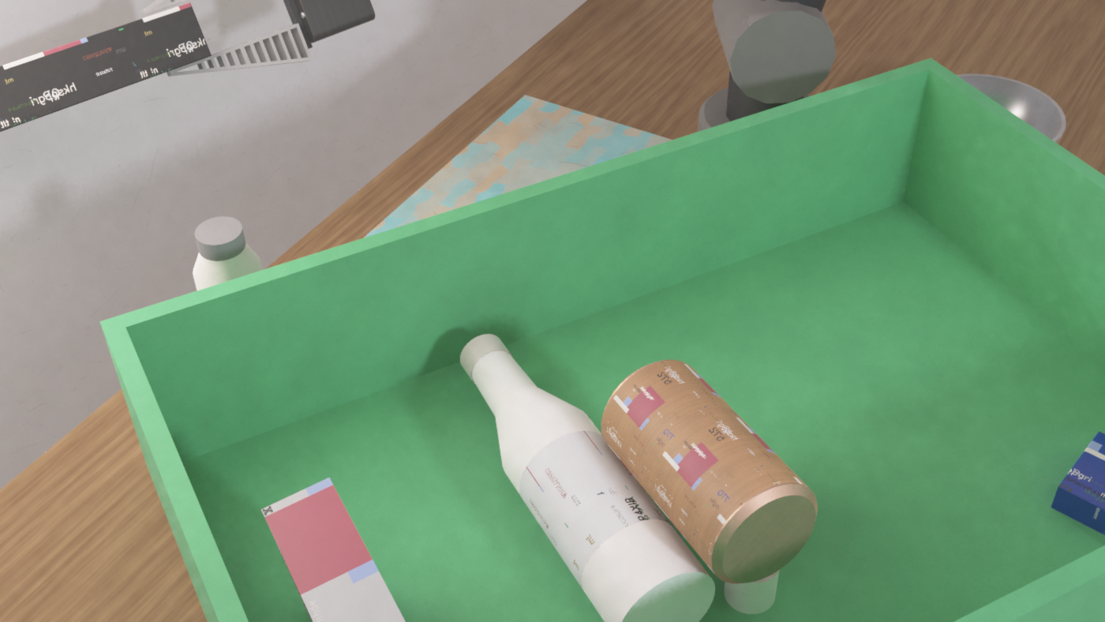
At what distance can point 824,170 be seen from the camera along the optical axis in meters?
0.950

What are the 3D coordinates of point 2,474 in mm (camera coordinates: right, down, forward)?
(-464, 138, 1107)

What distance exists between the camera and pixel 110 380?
1.184 meters

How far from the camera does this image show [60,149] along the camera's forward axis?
104.4 cm

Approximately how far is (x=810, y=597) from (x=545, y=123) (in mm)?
513

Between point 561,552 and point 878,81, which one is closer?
point 561,552

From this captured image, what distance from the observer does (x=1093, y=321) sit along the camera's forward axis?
0.871 meters

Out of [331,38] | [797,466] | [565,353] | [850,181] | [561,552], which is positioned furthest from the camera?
[331,38]

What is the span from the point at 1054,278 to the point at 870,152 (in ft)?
0.523

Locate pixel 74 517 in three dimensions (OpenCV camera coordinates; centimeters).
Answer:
(-28.9, 12.5, 79.5)

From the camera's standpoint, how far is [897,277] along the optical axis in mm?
947

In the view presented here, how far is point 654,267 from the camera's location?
92.5 centimetres

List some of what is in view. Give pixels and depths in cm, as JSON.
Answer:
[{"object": "bottle", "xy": [587, 499], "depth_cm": 71.8}]

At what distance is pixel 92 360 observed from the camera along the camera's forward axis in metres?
1.156

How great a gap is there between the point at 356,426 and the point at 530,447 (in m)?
0.145

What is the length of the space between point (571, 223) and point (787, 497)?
0.892 feet

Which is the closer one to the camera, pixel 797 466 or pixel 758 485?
pixel 758 485

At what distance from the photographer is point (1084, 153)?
1066mm
